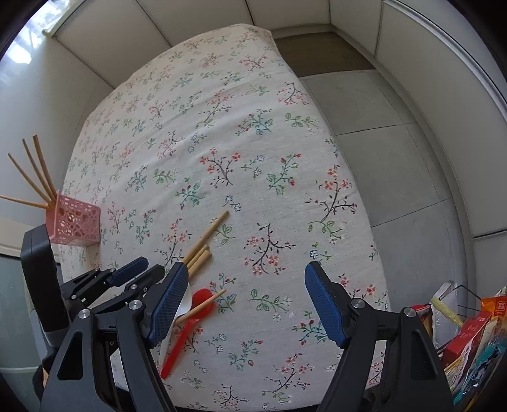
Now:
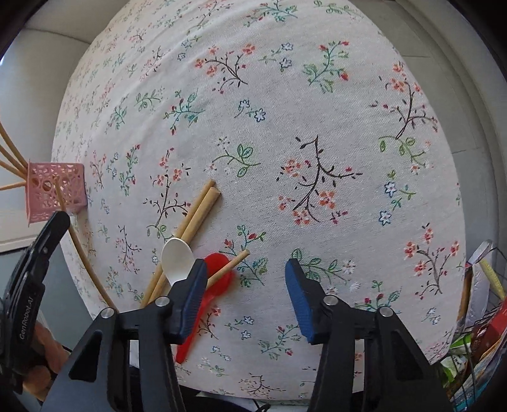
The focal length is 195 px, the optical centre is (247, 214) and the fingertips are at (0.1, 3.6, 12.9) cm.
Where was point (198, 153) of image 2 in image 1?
[198, 225]
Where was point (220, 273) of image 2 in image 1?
[205, 302]
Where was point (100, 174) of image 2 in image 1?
[118, 221]
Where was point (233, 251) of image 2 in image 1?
[215, 289]
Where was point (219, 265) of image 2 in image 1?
[205, 297]
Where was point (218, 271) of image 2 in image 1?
[204, 301]
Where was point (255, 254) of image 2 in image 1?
[228, 292]
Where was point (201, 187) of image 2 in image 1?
[198, 248]
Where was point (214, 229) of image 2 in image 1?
[204, 274]
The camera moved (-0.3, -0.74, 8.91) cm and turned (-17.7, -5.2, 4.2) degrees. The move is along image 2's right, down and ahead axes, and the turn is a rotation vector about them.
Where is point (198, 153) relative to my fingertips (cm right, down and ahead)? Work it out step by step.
In image 1: (198, 225)
Lens distortion: small
With the camera's turn undone = (198, 225) rotated by (17.7, 5.2, -4.2) degrees = (214, 167)
Parallax in x = 214 - 198 = 16 px
Pixels from centre = 214 - 247 = -33 px
Depth = (focal length · move right - pixels from centre · move ahead) / parallax = (195 · (-0.3) - (-33) · 8.91) / 16 = (-58.5 - (-294.03)) / 16 = 235.53 / 16 = 14.7 cm
Right of the camera ≈ -3.9 cm
Down from the camera ≈ -4.9 cm
Offset = (right, down, depth) - fingertips = (-3.9, -4.9, 14.7) - (0.1, 3.6, 12.9) = (-4.0, -8.5, 1.8) cm
Would closing now pinch that exact spot? no
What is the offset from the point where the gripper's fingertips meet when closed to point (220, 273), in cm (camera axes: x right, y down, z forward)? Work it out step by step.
In image 1: (205, 302)
Lens distortion: too large to triangulate
Estimated depth ≈ 13.5 cm
Right of the camera ≈ -2.0 cm
Down from the camera ≈ 4.3 cm
Offset = (right, down, depth) - fingertips = (-2.0, 4.3, 13.5) - (0.1, 3.6, 12.9) = (-2.1, 0.7, 0.6) cm
Would closing now pinch that exact spot? maybe
